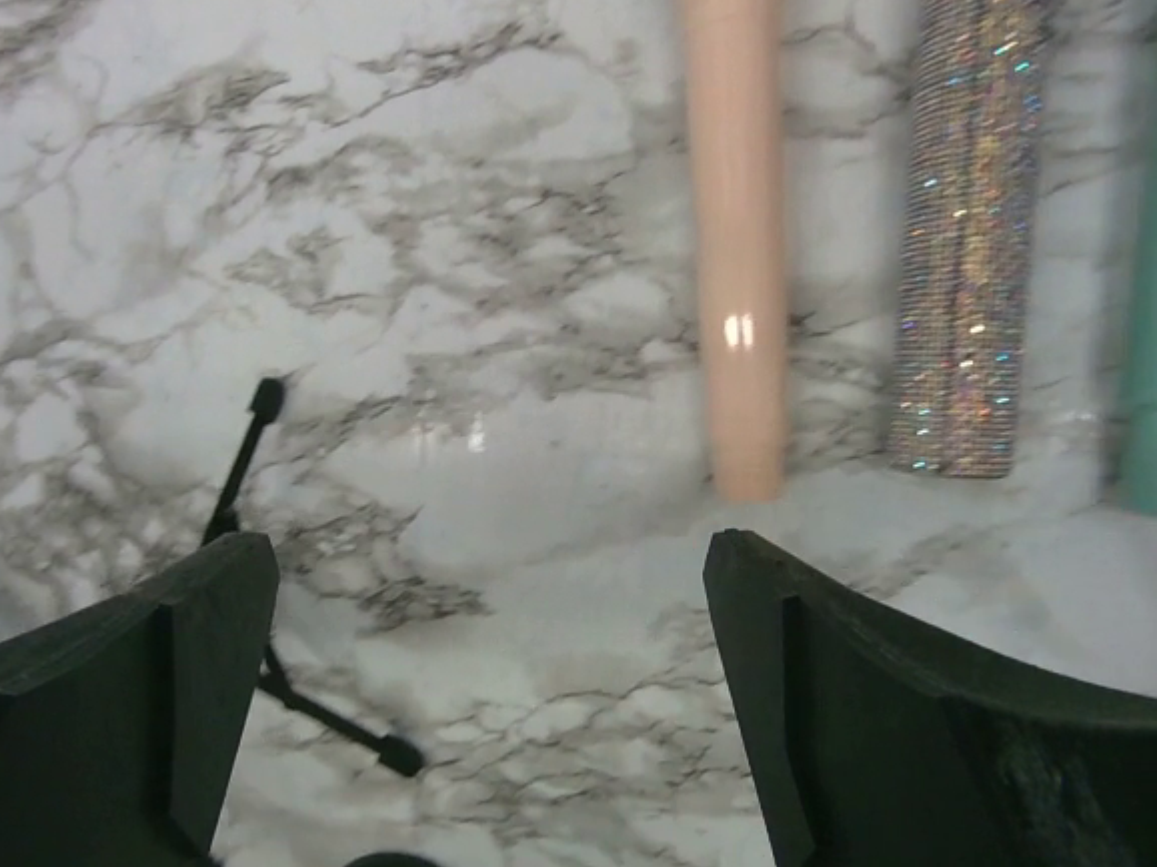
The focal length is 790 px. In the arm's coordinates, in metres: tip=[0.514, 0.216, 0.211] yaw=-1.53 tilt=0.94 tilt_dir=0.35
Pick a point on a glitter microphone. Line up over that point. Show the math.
Glitter microphone: at (985, 9)
Going straight down, the gripper lands at: (684, 494)
Gap right in the image: about 0.107 m
Gap up in the image: about 0.160 m
Image right, in the arm's axes = (cos(yaw), sin(yaw)) = (cos(-1.53), sin(-1.53)) = (0.041, -0.999)
Image up, in the arm's axes = (-sin(yaw), cos(yaw)) = (0.999, 0.041)
Move = gap right * image right + gap up * image up = 0.107 * (0.041, -0.999) + 0.160 * (0.999, 0.041) = (0.164, -0.100) m
Target = tip + move = (0.514, 0.216) + (0.164, -0.100) = (0.678, 0.116) m
Distance to move = sqrt(0.164^2 + (-0.100)^2) = 0.192 m
Lined up before moving (within 0.02 m)? 0.192 >= 0.02, so no
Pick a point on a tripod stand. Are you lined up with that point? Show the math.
Tripod stand: at (399, 755)
Going straight down, the gripper lands at: (684, 494)
Gap right in the image: about -0.137 m
Gap up in the image: about -0.128 m
Image right, in the arm's axes = (cos(yaw), sin(yaw)) = (cos(-1.53), sin(-1.53)) = (0.041, -0.999)
Image up, in the arm's axes = (-sin(yaw), cos(yaw)) = (0.999, 0.041)
Move = gap right * image right + gap up * image up = -0.137 * (0.041, -0.999) + (-0.128) * (0.999, 0.041) = (-0.133, 0.132) m
Target = tip + move = (0.514, 0.216) + (-0.133, 0.132) = (0.381, 0.348) m
Distance to move = sqrt((-0.133)^2 + 0.132^2) = 0.187 m
Lined up (within 0.02 m)? 0.187 >= 0.02, so no
